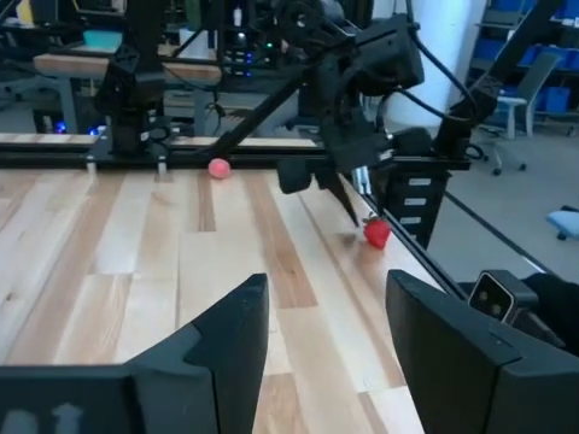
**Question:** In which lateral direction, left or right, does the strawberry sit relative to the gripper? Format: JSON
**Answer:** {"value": "right"}

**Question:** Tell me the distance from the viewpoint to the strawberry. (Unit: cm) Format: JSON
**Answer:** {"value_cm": 50.1}

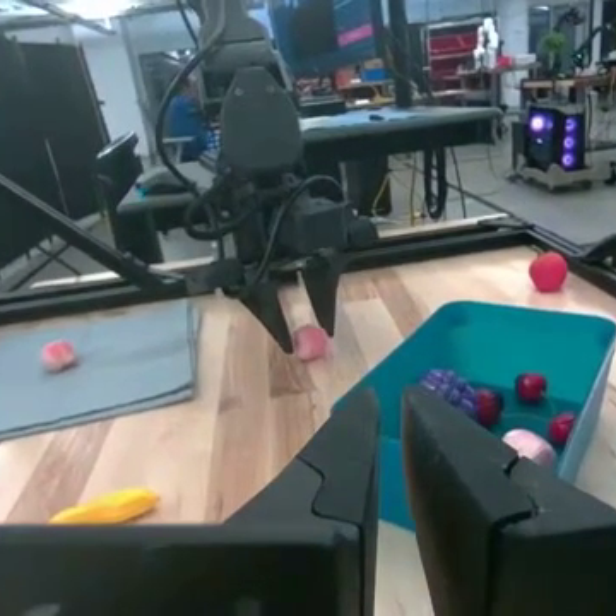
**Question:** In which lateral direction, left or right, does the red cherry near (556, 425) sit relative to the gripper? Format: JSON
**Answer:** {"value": "right"}

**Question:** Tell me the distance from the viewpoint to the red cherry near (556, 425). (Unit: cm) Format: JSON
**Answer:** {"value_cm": 36.0}

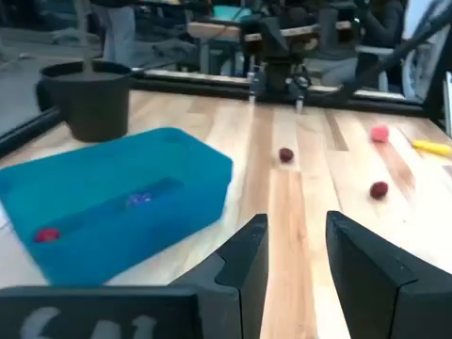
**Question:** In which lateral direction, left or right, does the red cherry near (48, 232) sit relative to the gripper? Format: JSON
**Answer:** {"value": "left"}

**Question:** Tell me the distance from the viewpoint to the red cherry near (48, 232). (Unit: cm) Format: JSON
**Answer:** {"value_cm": 28.5}

